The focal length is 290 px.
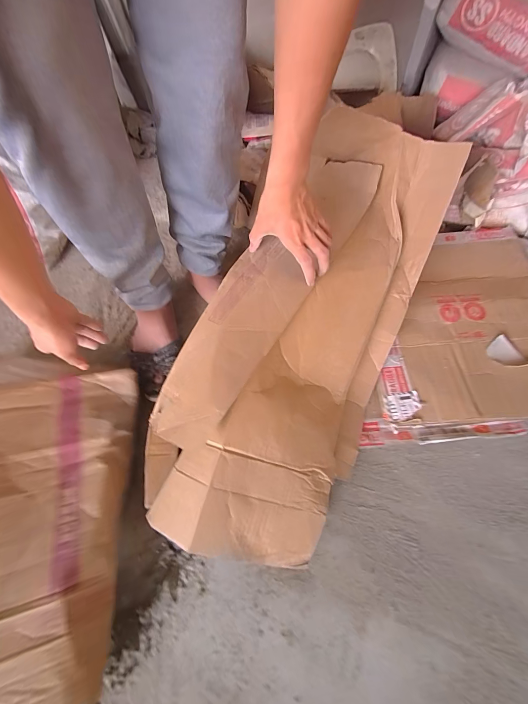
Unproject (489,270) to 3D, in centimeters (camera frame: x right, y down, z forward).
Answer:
(49.0, -17.8, 63.7)

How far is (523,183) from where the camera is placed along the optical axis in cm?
64.7

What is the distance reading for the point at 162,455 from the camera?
43.6cm

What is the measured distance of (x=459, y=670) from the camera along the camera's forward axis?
1.169 feet

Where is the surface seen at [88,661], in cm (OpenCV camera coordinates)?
(-21.1, 37.3, 35.3)

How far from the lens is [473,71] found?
0.678 metres

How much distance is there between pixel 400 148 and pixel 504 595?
0.677 meters

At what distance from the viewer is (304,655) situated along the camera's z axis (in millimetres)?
363

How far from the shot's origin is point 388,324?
513mm

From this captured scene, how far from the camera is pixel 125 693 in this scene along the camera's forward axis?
0.357 m

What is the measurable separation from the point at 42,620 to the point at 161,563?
145 mm

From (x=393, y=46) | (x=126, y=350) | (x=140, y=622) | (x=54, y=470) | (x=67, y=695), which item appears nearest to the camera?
(x=67, y=695)

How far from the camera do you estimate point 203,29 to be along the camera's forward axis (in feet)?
0.942

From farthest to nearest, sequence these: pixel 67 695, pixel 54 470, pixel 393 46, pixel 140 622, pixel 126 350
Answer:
pixel 393 46
pixel 126 350
pixel 54 470
pixel 140 622
pixel 67 695

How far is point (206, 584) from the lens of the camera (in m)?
0.398

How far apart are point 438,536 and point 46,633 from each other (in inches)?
20.42

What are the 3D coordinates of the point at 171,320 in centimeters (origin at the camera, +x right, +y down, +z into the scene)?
(-19.4, -6.6, 61.5)

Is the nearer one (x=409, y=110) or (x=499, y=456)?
(x=499, y=456)

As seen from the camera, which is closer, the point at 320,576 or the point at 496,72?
the point at 320,576

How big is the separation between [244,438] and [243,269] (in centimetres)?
25.8

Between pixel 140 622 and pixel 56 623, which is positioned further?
pixel 140 622

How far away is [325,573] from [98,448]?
38.4 centimetres

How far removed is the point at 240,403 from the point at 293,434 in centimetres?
8.8
